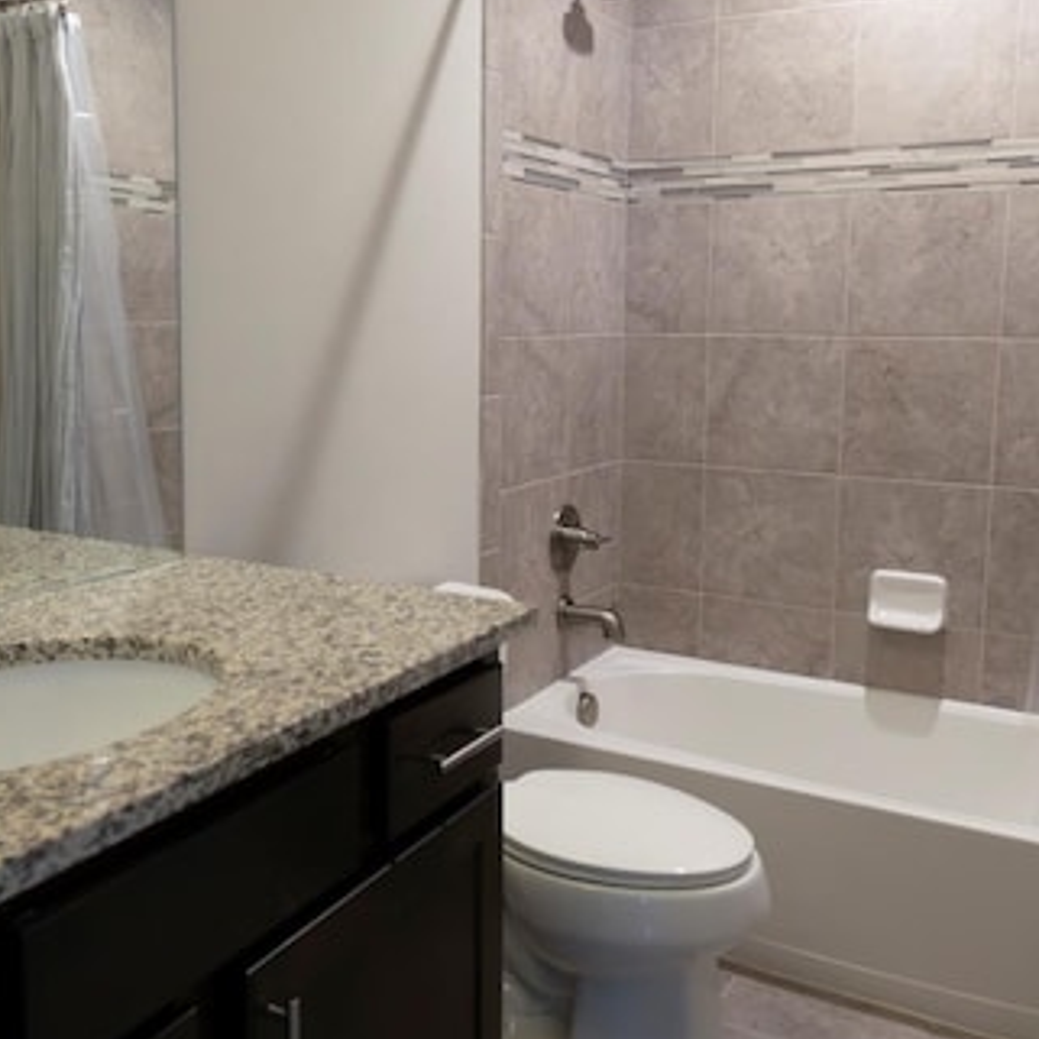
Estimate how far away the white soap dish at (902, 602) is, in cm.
271.3
